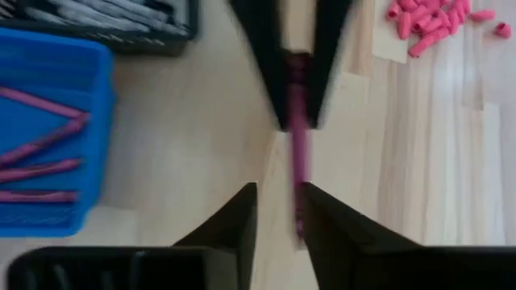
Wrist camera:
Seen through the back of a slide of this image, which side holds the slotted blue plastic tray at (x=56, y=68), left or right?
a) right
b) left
a
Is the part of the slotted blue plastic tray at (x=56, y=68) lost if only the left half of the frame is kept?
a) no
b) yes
a
